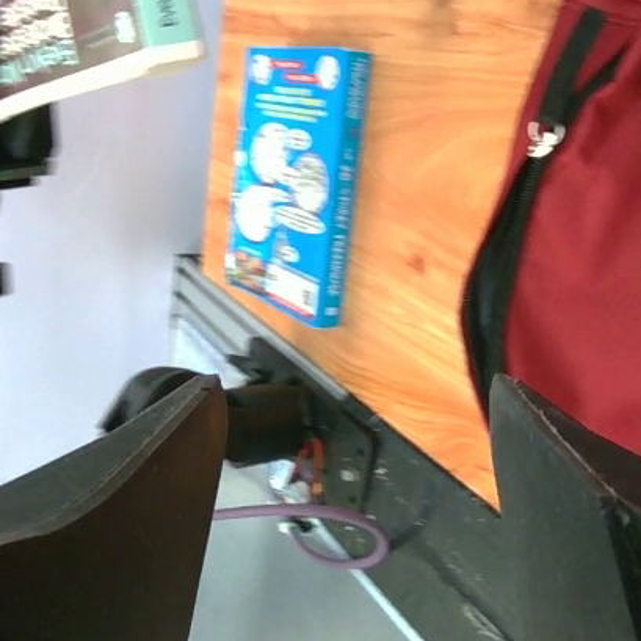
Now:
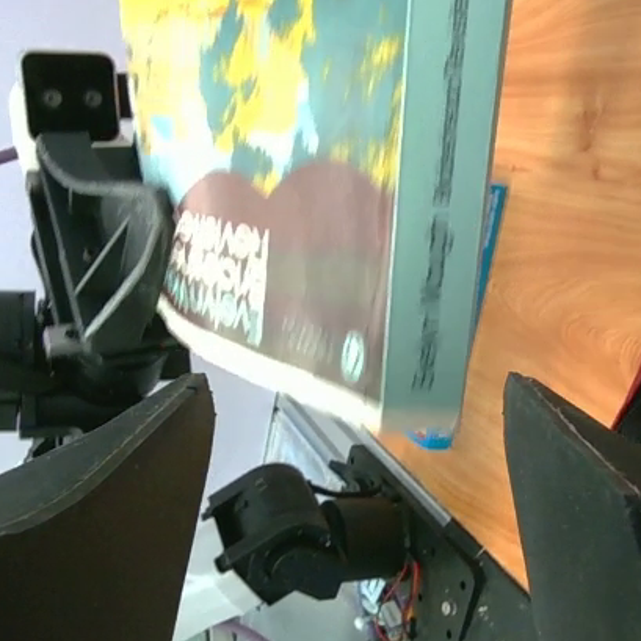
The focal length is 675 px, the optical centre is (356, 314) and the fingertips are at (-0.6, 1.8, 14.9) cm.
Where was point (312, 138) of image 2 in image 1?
out of view
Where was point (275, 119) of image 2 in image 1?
out of view
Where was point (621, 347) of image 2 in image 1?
[485, 200]
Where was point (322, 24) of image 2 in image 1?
out of view
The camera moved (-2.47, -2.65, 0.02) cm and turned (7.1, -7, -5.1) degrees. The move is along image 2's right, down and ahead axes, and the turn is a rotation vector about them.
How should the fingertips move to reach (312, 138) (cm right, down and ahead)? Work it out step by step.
Same point in image 1: out of view, so can't triangulate
Depth by eye: about 15.7 cm
Right of the camera = (x - centre x) * depth / focal length = (312 - 356) * 15.7 / 675 = -1.0 cm
Down from the camera = (y - centre y) * depth / focal length = (138 - 314) * 15.7 / 675 = -4.1 cm
From the fingertips = (right, down, depth) - fingertips = (-1.0, -4.1, 15.7) - (-0.6, 1.8, 14.9) = (-0.4, -5.9, 0.8) cm
Would the fingertips close on that exact spot? no
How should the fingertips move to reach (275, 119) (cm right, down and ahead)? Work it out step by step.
Same point in image 1: out of view, so can't triangulate
Depth by eye: about 16.6 cm
Right of the camera = (x - centre x) * depth / focal length = (275 - 356) * 16.6 / 675 = -2.0 cm
Down from the camera = (y - centre y) * depth / focal length = (119 - 314) * 16.6 / 675 = -4.8 cm
From the fingertips = (right, down, depth) - fingertips = (-2.0, -4.8, 16.6) - (-0.6, 1.8, 14.9) = (-1.4, -6.6, 1.7) cm
Would the fingertips close on that exact spot? no
